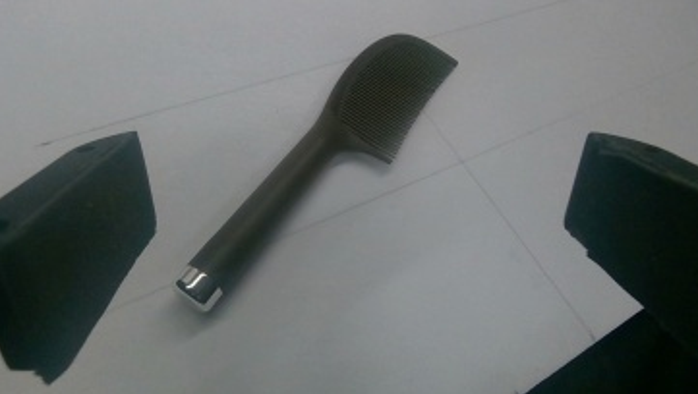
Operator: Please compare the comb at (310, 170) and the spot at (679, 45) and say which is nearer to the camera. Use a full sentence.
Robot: Weighing the comb at (310, 170) against the spot at (679, 45) for camera distance, the nearer is the comb at (310, 170).
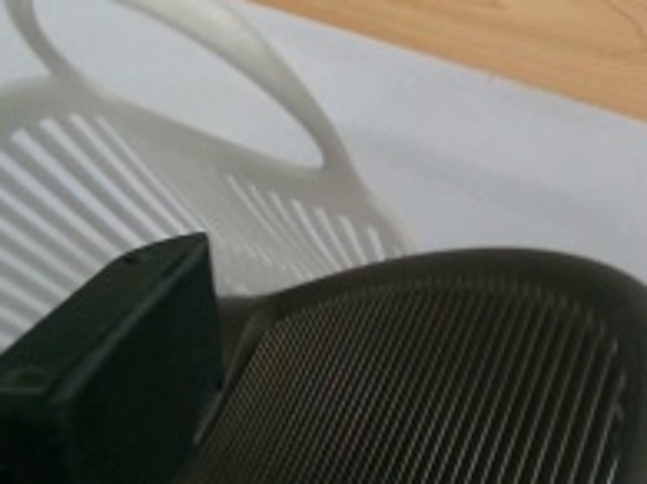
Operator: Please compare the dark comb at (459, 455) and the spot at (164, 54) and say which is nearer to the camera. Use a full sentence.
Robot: Weighing the dark comb at (459, 455) against the spot at (164, 54) for camera distance, the nearer is the dark comb at (459, 455).
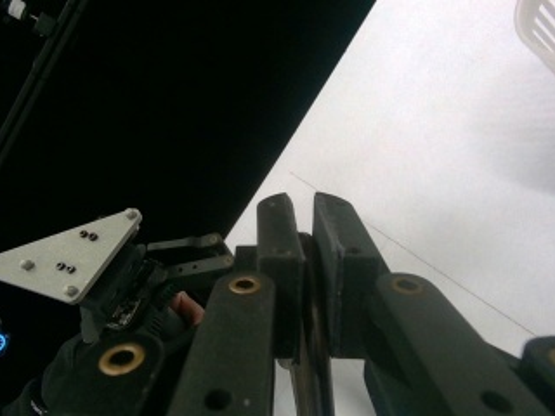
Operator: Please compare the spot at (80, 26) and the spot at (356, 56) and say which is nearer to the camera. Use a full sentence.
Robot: Weighing the spot at (80, 26) against the spot at (356, 56) for camera distance, the nearer is the spot at (356, 56).
